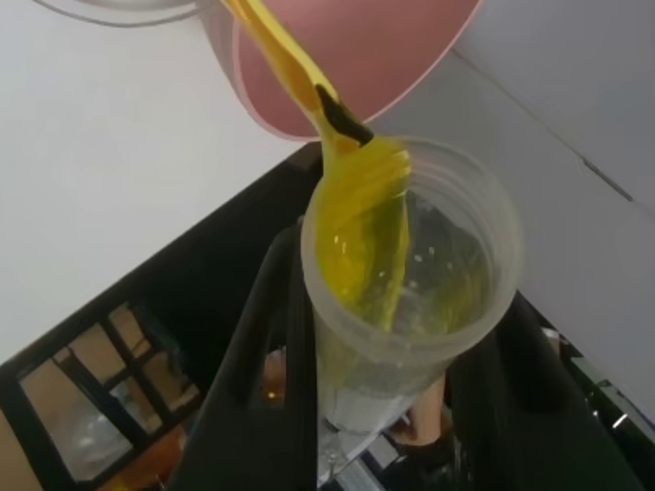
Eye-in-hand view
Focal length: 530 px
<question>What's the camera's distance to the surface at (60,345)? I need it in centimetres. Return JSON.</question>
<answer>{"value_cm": 87.0}</answer>
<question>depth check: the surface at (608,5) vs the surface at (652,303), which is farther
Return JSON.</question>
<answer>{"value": "surface at (652,303)"}</answer>
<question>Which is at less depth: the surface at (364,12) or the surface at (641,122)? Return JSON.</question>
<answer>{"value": "surface at (364,12)"}</answer>
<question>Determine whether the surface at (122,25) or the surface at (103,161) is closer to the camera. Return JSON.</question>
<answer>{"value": "surface at (122,25)"}</answer>
